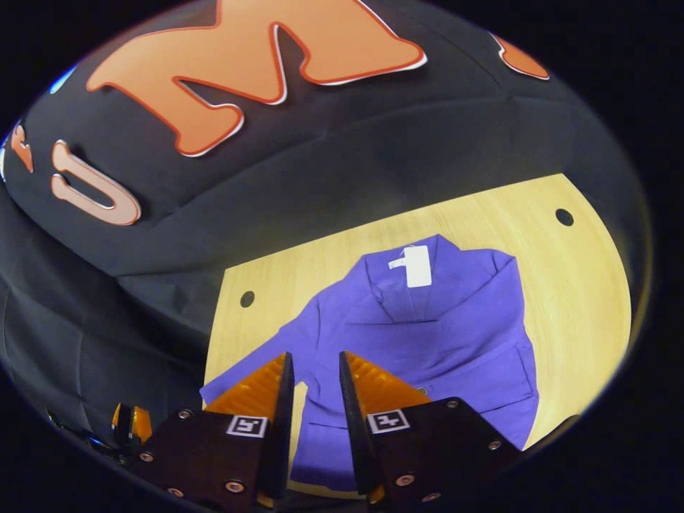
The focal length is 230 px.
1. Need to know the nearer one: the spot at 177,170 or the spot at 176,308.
The spot at 177,170.
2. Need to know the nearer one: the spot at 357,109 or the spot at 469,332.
The spot at 357,109.
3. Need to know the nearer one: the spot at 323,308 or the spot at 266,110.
The spot at 266,110.
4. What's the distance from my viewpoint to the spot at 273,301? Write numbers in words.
Fifty-five centimetres.
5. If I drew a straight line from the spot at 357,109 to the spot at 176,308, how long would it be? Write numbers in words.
Eighty-nine centimetres.
